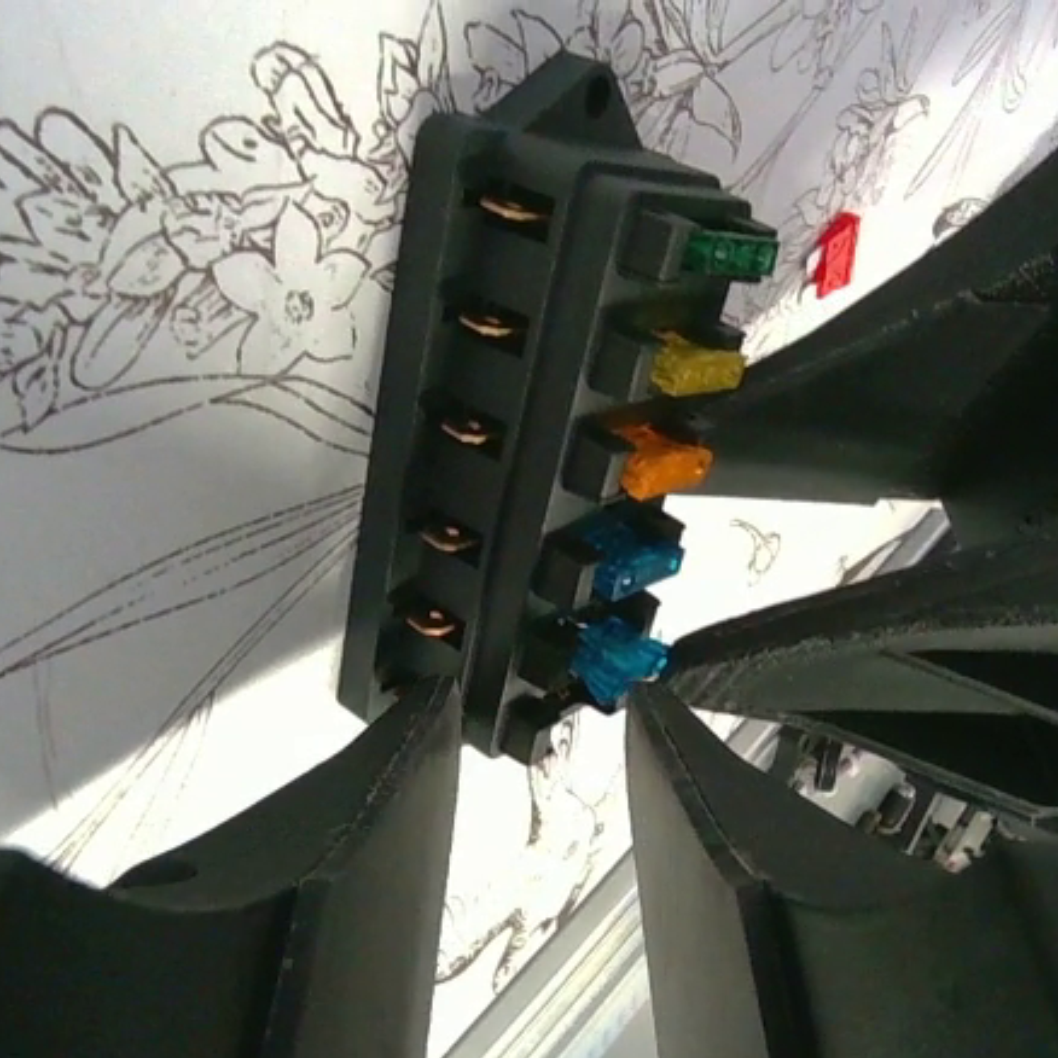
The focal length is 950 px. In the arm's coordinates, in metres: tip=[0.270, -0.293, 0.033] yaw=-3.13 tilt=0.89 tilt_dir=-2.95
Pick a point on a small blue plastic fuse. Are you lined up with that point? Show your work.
Small blue plastic fuse: pixel (619, 658)
Going straight down, the gripper lands at: (507, 696)
Error right in the picture ≈ 0.012 m
Error up in the picture ≈ 0.007 m
Picture right, in the arm's axes = (cos(yaw), sin(yaw)) = (cos(-3.13), sin(-3.13)) = (-1.000, -0.012)
Picture up, in the arm's axes = (-sin(yaw), cos(yaw)) = (0.012, -1.000)
Move = error right × picture right + error up × picture up = 0.012 × (-1.000, -0.012) + 0.007 × (0.012, -1.000) = (-0.012, -0.007) m
Goal = tip + move = (0.270, -0.293) + (-0.012, -0.007) = (0.258, -0.300) m
Length of the move = √((-0.012)² + (-0.007)²) = 0.014 m
Lined up (within 0.02 m)? 0.014 < 0.02, so yes
